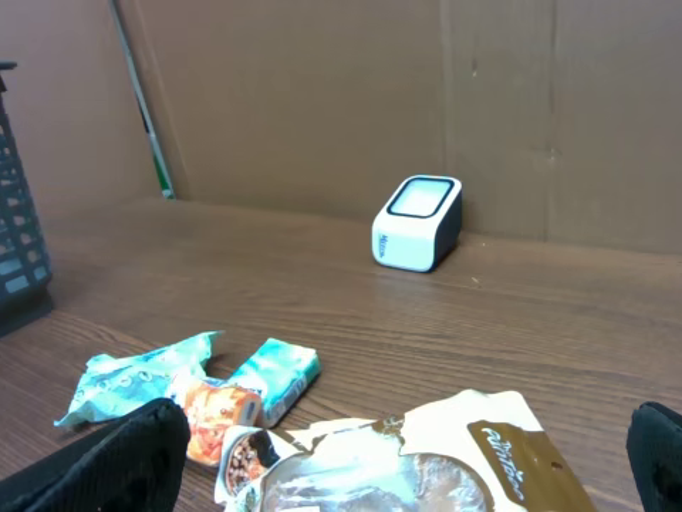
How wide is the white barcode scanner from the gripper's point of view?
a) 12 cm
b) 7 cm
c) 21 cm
a
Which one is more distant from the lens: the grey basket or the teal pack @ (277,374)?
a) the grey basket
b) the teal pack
a
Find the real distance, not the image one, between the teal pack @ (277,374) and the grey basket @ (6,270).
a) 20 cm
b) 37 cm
b
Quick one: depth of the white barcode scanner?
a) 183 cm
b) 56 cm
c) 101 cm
b
